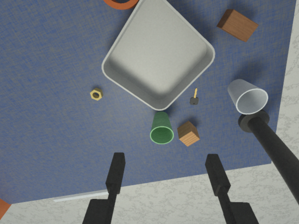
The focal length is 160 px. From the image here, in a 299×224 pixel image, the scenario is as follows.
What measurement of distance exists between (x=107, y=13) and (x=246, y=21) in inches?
12.40

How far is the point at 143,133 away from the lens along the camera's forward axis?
584mm

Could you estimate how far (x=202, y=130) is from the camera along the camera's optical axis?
22.23 inches

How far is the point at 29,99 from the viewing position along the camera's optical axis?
0.521m

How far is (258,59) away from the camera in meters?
0.424

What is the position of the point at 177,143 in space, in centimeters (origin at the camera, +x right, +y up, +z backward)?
(10.7, -12.4, -60.6)

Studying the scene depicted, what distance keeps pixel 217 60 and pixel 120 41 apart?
26.5 cm

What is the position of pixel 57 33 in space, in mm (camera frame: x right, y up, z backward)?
(-233, 202, -408)

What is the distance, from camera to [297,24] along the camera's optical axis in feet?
3.843

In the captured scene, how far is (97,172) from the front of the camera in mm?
720

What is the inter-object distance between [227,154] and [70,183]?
73.8 centimetres

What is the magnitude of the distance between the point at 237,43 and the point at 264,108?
242 millimetres

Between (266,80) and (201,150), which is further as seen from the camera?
(201,150)

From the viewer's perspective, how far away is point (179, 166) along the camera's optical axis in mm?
680

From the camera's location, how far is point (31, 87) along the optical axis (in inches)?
19.61
